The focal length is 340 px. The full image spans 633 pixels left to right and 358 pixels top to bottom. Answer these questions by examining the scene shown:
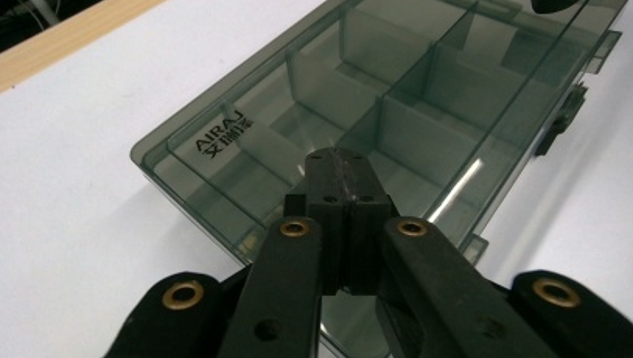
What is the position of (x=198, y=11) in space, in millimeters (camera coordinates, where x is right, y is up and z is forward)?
(-102, 144, 286)

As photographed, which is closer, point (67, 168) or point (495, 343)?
point (495, 343)

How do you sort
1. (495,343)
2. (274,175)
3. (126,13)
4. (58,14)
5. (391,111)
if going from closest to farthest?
(495,343) → (391,111) → (274,175) → (126,13) → (58,14)

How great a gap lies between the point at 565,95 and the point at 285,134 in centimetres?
14.4

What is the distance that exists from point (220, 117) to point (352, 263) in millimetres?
117

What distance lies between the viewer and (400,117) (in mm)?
162

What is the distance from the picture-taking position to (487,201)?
0.133m

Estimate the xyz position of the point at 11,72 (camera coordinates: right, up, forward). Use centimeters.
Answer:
(-27.3, 9.5, 29.5)

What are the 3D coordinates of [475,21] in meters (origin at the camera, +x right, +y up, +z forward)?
(0.095, 0.095, 0.203)

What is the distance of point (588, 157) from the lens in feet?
0.599

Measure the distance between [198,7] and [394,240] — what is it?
11.72 inches

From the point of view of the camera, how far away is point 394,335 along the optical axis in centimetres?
7.4

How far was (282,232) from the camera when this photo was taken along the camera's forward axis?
0.245 feet

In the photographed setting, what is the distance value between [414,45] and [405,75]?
0.104 ft

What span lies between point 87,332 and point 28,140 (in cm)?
14.7

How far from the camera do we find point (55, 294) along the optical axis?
0.539ft

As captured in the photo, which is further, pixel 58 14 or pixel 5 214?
pixel 58 14

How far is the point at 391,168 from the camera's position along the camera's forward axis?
18.7 centimetres

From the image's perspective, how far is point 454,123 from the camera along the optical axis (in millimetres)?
200

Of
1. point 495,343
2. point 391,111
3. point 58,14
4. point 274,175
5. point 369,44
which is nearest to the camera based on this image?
point 495,343

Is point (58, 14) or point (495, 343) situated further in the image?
point (58, 14)

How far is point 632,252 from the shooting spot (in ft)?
0.508

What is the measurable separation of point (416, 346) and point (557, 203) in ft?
0.480
